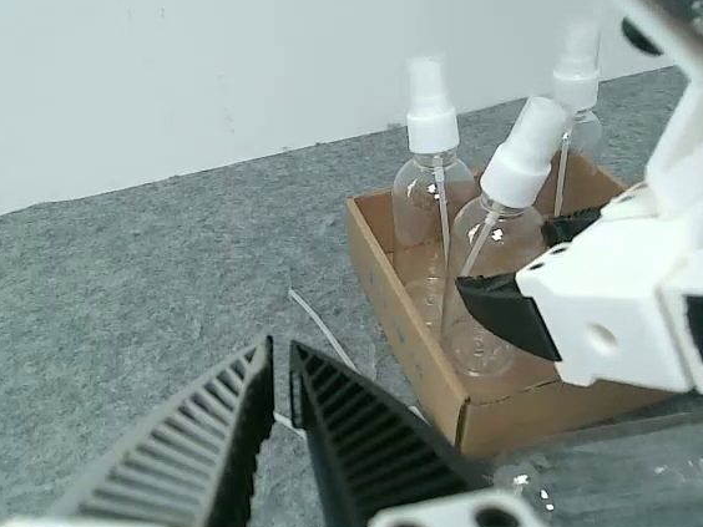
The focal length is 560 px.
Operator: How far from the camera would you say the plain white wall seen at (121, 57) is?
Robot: 15.0 inches.
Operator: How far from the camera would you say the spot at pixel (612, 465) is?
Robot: 9.2 inches.
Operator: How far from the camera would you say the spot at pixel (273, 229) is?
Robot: 14.2 inches.
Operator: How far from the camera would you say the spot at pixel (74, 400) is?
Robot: 10.9 inches.
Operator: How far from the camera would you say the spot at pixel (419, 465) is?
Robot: 3.6 inches.
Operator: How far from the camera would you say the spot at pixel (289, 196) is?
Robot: 15.2 inches.
